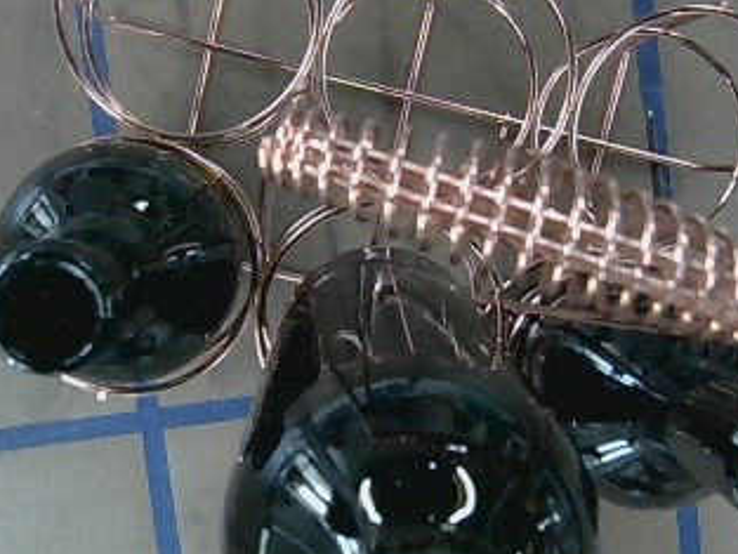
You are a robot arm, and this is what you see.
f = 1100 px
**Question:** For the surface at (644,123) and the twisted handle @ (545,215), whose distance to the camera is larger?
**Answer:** It's the surface at (644,123).

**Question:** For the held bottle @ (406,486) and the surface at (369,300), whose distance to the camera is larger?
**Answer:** It's the surface at (369,300).

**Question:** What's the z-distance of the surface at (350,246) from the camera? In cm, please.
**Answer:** Roughly 46.9 cm.

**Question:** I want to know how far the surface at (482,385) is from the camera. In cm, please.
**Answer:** It's 20.6 cm away.

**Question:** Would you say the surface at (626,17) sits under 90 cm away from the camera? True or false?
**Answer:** true

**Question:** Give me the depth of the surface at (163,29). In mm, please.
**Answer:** Depth: 465 mm.

